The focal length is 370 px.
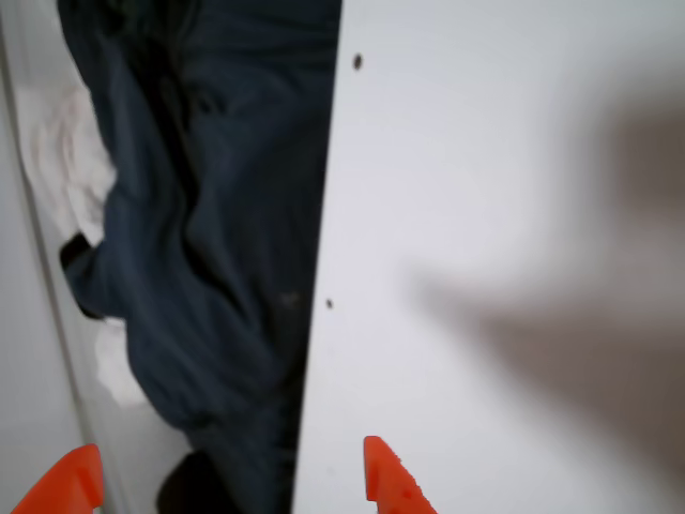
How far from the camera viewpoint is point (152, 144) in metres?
0.496

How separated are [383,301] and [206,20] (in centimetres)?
34.3

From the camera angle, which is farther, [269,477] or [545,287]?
[269,477]

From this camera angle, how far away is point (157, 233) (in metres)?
0.513

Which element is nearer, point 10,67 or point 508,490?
point 508,490

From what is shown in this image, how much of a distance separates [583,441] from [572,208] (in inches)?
4.08

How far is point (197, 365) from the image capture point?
57.8 cm

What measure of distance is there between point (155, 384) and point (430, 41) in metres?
0.717

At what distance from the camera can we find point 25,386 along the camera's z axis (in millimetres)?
1183

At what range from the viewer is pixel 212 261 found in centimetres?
47.7

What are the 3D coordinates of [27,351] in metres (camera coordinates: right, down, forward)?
(-0.994, 0.283, 1.174)

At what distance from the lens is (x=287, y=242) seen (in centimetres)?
43.6

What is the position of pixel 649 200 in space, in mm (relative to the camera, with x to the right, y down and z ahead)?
(113, -23, 135)

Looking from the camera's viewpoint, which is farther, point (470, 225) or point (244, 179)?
point (244, 179)

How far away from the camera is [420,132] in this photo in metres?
0.208

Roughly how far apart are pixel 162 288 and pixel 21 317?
0.969 metres

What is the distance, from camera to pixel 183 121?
49.1 cm
